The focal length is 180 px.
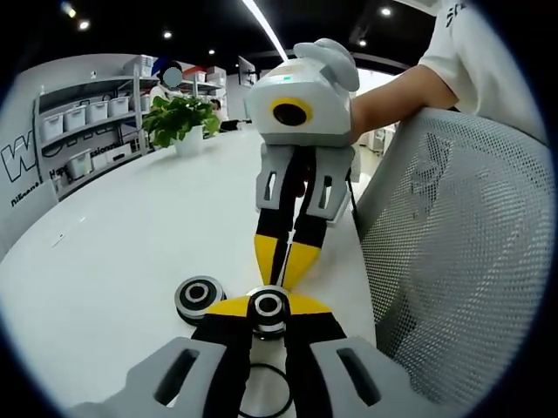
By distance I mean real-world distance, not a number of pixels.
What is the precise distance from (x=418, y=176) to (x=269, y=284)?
0.197m

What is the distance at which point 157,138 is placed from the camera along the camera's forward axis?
2.136ft

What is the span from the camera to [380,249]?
18.4 centimetres

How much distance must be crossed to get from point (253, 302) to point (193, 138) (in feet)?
2.591

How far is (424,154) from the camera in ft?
0.516

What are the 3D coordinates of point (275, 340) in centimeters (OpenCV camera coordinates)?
(0.0, 9.3, 11.1)

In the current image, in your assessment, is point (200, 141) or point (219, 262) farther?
point (200, 141)

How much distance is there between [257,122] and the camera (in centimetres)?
12.7

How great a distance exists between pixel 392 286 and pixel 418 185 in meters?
0.113

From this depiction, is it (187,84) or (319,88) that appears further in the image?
(187,84)

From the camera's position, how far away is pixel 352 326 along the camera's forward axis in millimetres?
114

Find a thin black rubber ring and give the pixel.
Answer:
[265, 397]

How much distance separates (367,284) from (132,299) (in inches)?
9.13

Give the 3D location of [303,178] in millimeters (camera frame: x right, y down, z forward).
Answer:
(28, -33, 180)

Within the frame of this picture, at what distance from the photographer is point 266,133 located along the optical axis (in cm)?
14.1

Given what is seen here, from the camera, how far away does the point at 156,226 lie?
0.243m

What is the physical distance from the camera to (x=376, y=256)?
18.5 centimetres

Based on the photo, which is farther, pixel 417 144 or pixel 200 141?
pixel 200 141
